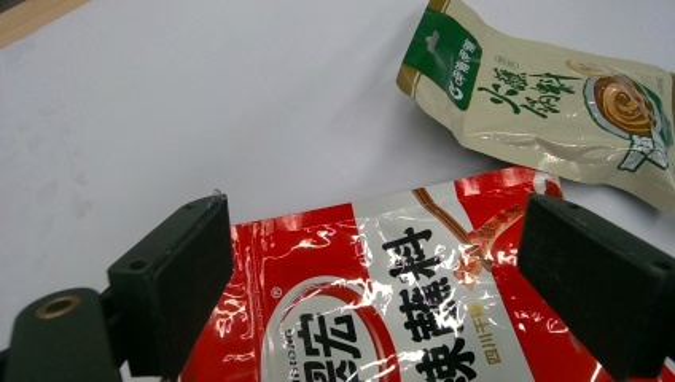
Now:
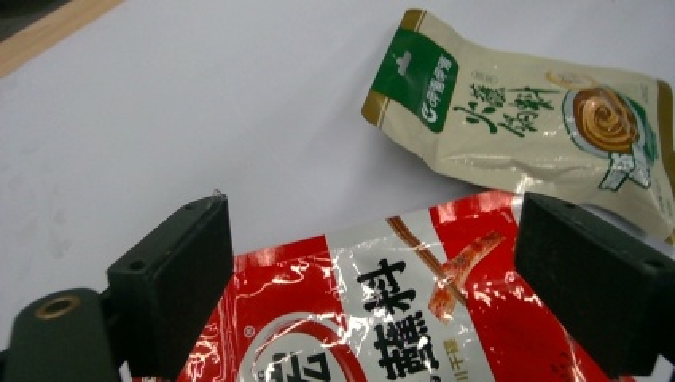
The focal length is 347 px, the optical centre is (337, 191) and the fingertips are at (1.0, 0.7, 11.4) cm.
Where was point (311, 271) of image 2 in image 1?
[337, 237]
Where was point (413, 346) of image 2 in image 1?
[437, 310]
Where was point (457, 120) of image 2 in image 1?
[482, 99]
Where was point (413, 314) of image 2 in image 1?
[438, 280]
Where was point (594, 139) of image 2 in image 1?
[615, 121]
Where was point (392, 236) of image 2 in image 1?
[417, 206]
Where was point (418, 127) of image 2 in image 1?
[446, 102]
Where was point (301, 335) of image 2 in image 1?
[328, 297]
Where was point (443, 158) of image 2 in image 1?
[469, 134]
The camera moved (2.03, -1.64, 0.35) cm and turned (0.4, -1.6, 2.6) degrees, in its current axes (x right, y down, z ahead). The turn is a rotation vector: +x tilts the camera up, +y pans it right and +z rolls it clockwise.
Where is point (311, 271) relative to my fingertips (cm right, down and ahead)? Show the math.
Match in image 1: (337, 237)
Lens distortion: small
Without the rotation = (337, 237) rotated by (-0.4, 1.6, -2.6) degrees = (349, 239)
Shift in x = 349 - 311 = 38 px
Pixels from centre = 349 - 337 = 12 px
Depth = (focal length * move right - pixels from centre * move ahead) / shift = (347 * 2.03 - 12 * 0.35) / 38 = (704.41 - 4.2) / 38 = 700.21 / 38 = 18.4 cm
Right of the camera = (x - centre x) * depth / focal length = (311 - 337) * 18.4 / 347 = -1.4 cm
Down from the camera = (y - centre y) * depth / focal length = (271 - 191) * 18.4 / 347 = 4.2 cm
From the fingertips = (right, down, depth) - fingertips = (-1.4, 4.2, 18.4) - (1.0, 0.7, 11.4) = (-2.4, 3.5, 7.0) cm
If I closed now, would that point be between the fingertips? no
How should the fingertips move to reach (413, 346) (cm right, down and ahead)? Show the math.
Match in image 1: (437, 310)
Lens distortion: small
Without the rotation = (437, 310) rotated by (-0.4, 1.6, -2.6) degrees = (453, 309)
Shift in x = 453 - 413 = 40 px
Pixels from centre = 453 - 337 = 116 px
Depth = (focal length * move right - pixels from centre * move ahead) / shift = (347 * 2.03 - 116 * 0.35) / 40 = (704.41 - 40.6) / 40 = 663.81 / 40 = 16.6 cm
Right of the camera = (x - centre x) * depth / focal length = (413 - 337) * 16.6 / 347 = 3.6 cm
Down from the camera = (y - centre y) * depth / focal length = (346 - 191) * 16.6 / 347 = 7.4 cm
From the fingertips = (right, down, depth) - fingertips = (3.6, 7.4, 16.6) - (1.0, 0.7, 11.4) = (2.6, 6.7, 5.2) cm
If I closed now, would that point be between the fingertips? no
